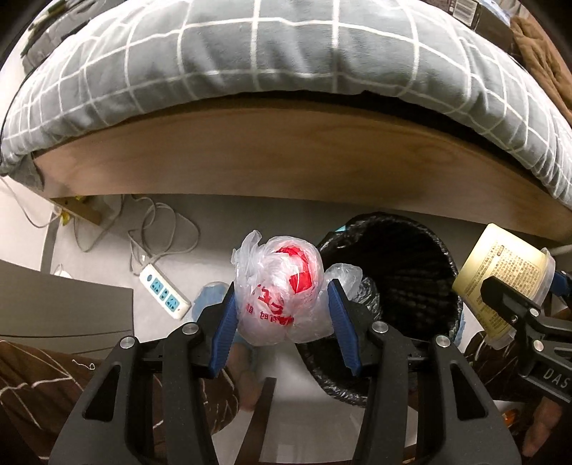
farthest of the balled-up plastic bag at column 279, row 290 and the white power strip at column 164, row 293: The white power strip.
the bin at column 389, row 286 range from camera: 454 millimeters.
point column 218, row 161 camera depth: 233 millimeters.
